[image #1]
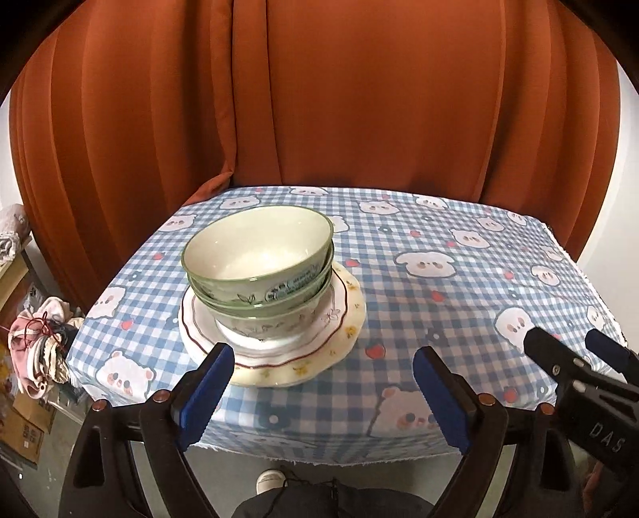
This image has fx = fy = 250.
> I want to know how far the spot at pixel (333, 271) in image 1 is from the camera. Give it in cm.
The picture puts the spot at pixel (333, 271) in image 1 at a depth of 28.7 cm.
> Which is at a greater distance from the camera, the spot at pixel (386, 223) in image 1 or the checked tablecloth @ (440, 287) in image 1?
Given the spot at pixel (386, 223) in image 1 and the checked tablecloth @ (440, 287) in image 1, the farther one from the lens is the spot at pixel (386, 223) in image 1.
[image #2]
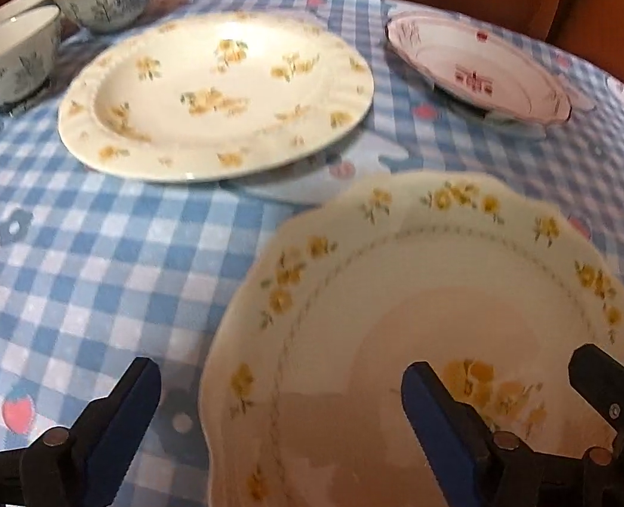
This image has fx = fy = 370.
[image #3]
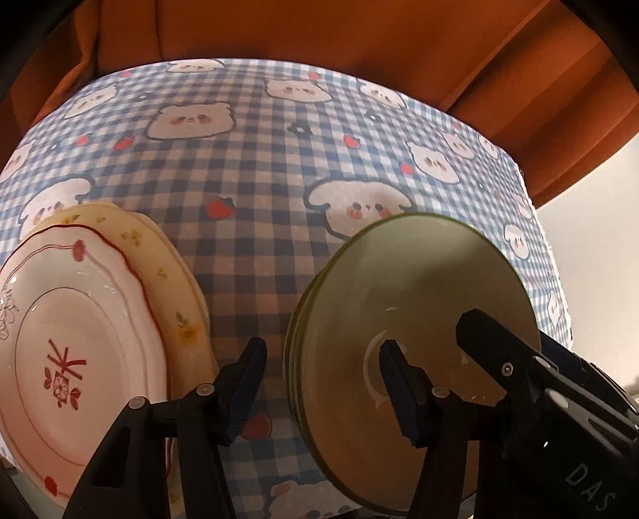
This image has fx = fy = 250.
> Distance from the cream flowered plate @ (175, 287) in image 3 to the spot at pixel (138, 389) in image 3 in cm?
The distance from the spot at pixel (138, 389) in image 3 to the cream flowered plate @ (175, 287) in image 3 is 5.6 cm.
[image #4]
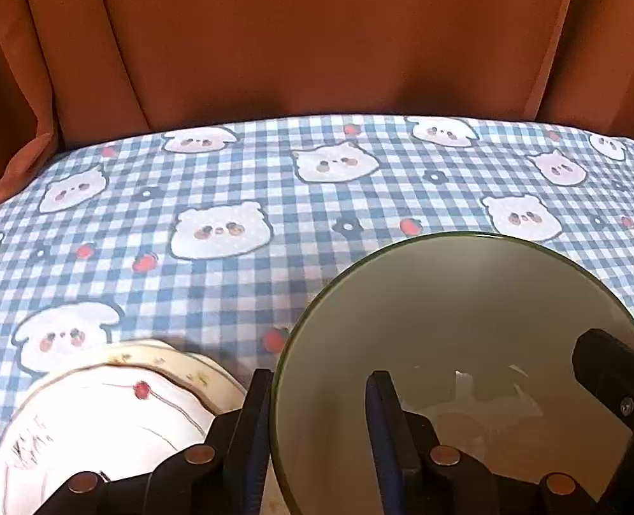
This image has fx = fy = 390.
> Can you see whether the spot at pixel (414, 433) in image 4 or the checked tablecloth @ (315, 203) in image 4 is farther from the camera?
Depth comparison of the spot at pixel (414, 433) in image 4 and the checked tablecloth @ (315, 203) in image 4: the farther is the checked tablecloth @ (315, 203) in image 4.
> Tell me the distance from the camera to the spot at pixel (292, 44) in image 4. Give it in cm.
The distance between the camera and the spot at pixel (292, 44) in image 4 comes out to 43.7 cm.
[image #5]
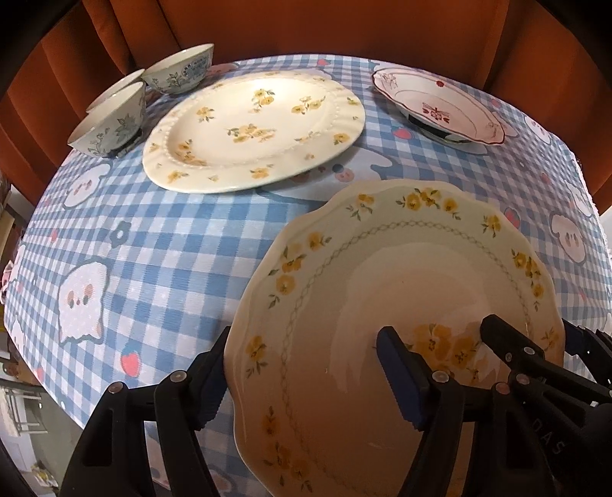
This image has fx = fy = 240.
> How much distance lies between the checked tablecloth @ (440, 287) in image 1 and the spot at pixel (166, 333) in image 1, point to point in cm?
The real-world distance between the checked tablecloth @ (440, 287) in image 1 and the spot at pixel (166, 333) in image 1 is approximately 39.1 cm.
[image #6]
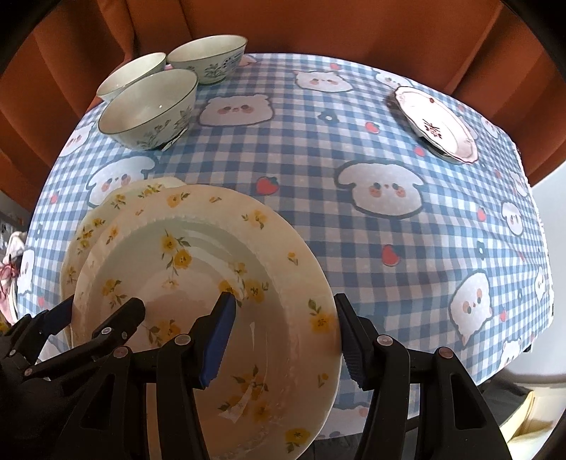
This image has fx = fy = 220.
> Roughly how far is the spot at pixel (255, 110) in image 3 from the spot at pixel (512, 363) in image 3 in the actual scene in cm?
A string stretched from the spot at pixel (255, 110) in image 3 to the spot at pixel (512, 363) in image 3 would measure 31.6 cm.
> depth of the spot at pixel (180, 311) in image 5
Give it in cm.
The spot at pixel (180, 311) in image 5 lies at roughly 13.6 cm from the camera.
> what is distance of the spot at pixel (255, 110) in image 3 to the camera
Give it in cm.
The spot at pixel (255, 110) in image 3 sits 23.0 cm from the camera.
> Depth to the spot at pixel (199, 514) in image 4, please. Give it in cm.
The spot at pixel (199, 514) in image 4 sits 6.0 cm from the camera.
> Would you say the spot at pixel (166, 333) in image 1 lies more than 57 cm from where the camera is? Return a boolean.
False
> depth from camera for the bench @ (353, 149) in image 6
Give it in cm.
The bench @ (353, 149) in image 6 has a depth from the camera of 23.7 cm.
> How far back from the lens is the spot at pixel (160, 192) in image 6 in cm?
The z-distance from the camera to the spot at pixel (160, 192) in image 6 is 13.8 cm.
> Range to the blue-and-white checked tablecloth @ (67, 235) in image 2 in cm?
The range from the camera to the blue-and-white checked tablecloth @ (67, 235) in image 2 is 17.1 cm.
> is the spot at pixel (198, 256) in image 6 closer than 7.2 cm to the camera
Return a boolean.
False
